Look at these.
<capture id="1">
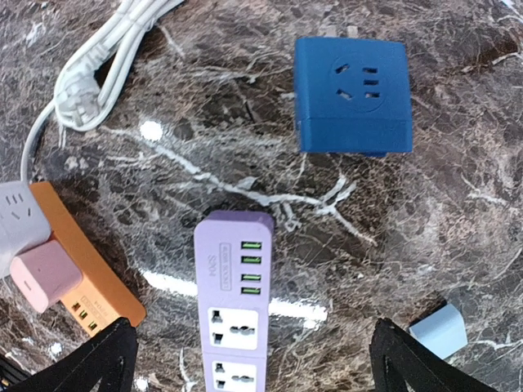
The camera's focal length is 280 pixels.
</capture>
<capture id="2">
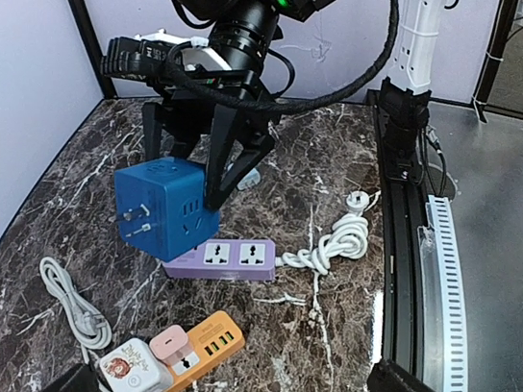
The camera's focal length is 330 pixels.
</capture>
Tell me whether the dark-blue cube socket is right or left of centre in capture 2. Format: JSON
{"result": "left"}
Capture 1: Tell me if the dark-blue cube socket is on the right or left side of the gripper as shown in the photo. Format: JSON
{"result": "right"}
